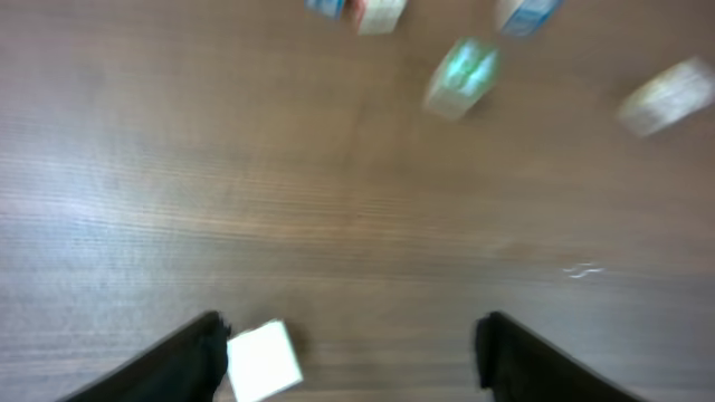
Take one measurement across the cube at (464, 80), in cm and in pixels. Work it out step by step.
Actual size ≈ 3.7 cm
Opposite edges: (438, 67), (486, 91)
Size in the image = √((486 - 438)² + (91 - 67)²) = 54 px
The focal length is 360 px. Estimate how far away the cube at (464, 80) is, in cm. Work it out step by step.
Depth = focal length × actual size / size in the image = 360 × 3.7 / 54 = 24.7 cm
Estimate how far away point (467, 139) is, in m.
0.269
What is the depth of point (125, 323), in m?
0.194
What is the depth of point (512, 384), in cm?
7.5
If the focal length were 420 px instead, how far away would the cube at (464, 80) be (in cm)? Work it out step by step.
Depth = focal length × actual size / size in the image = 420 × 3.7 / 54 = 28.8 cm
